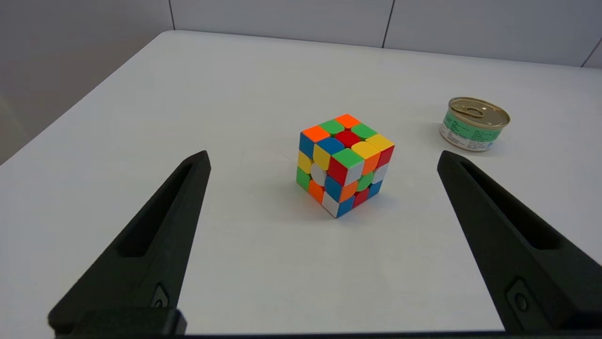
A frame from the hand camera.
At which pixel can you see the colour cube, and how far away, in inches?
<345, 165>, 8.9 inches
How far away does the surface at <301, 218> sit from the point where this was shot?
10.1 inches.
